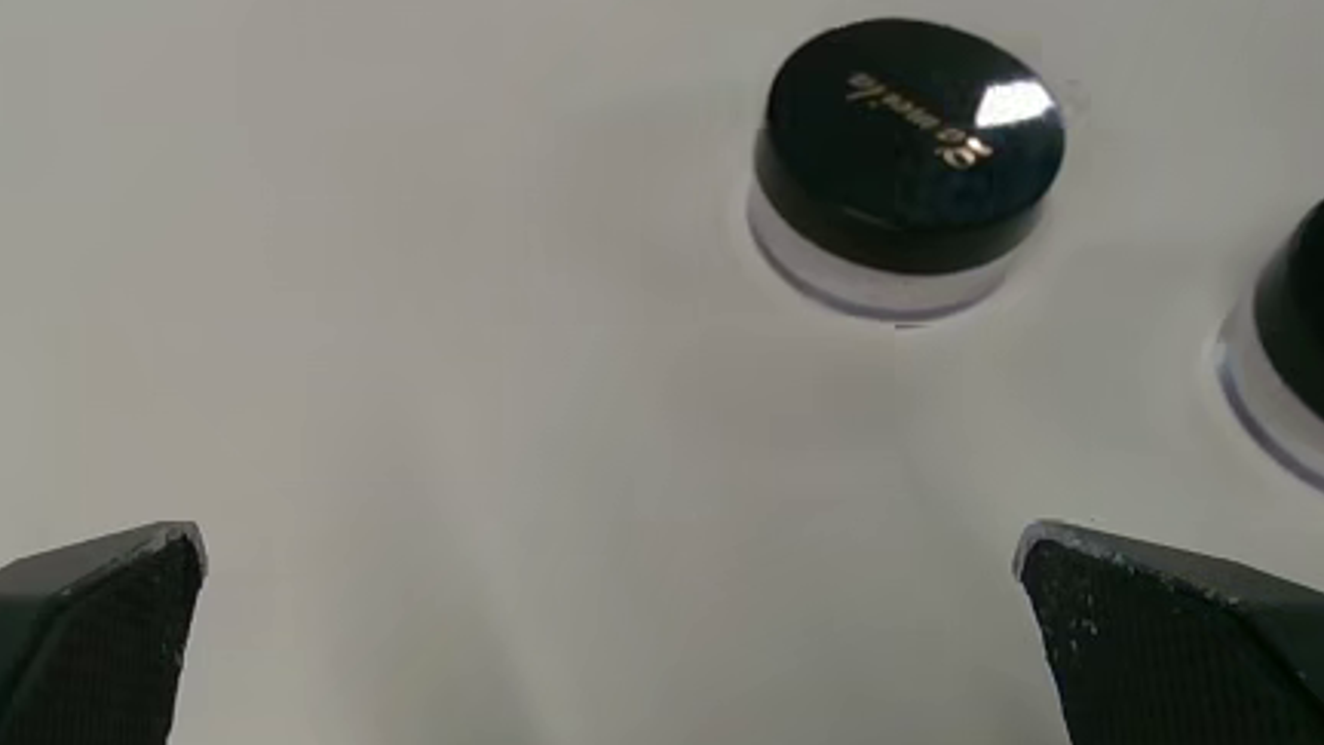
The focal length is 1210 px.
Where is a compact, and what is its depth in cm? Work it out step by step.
Position in the image: (908, 151)
Edges: (763, 124), (1034, 214)
Size in pixels = √((1034 − 763)² + (214 − 124)²) = 286 px
Physical size ≈ 4.9 cm
Depth = focal length × physical size ÷ size in pixels = 1210 × 4.9 ÷ 286 = 20.7 cm
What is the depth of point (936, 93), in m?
0.22
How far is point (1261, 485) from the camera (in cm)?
19.8
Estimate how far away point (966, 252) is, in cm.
20.5
